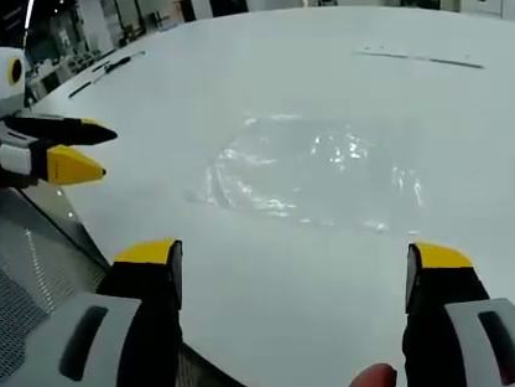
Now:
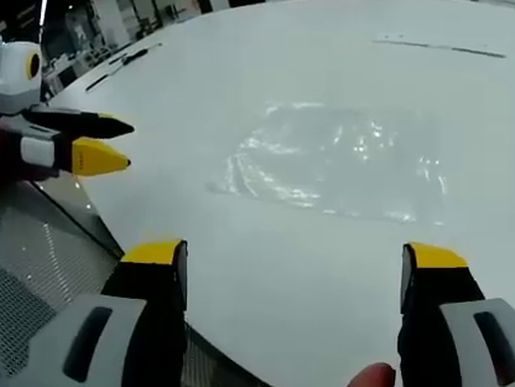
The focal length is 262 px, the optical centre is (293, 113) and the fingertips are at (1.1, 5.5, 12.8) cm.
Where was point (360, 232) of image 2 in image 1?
[337, 242]
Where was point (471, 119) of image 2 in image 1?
[450, 130]
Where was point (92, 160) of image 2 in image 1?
[66, 169]
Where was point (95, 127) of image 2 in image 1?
[77, 134]
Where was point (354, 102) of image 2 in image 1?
[333, 113]
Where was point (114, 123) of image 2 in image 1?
[97, 129]
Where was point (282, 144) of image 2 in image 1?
[260, 155]
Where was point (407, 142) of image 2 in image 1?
[386, 152]
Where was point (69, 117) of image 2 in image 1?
[52, 123]
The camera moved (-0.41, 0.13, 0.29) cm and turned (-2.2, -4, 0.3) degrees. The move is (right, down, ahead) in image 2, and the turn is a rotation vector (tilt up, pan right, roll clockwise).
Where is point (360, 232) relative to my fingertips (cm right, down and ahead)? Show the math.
Match in image 1: (337, 242)
Lens distortion: too large to triangulate
Estimated depth ≈ 19.7 cm
Right of the camera ≈ 5.6 cm
Down from the camera ≈ 9.9 cm
Offset = (right, down, depth) - fingertips = (5.6, 9.9, 19.7) - (1.1, 5.5, 12.8) = (4.5, 4.4, 6.9) cm
Would closing now pinch that exact spot? no
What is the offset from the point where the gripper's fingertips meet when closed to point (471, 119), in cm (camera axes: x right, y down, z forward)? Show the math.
Match in image 1: (450, 130)
Lens distortion: too large to triangulate
Estimated depth ≈ 27.9 cm
Right of the camera ≈ 22.6 cm
Down from the camera ≈ 0.8 cm
Offset = (right, down, depth) - fingertips = (22.6, 0.8, 27.9) - (1.1, 5.5, 12.8) = (21.5, -4.7, 15.1) cm
Would closing now pinch that exact spot? no
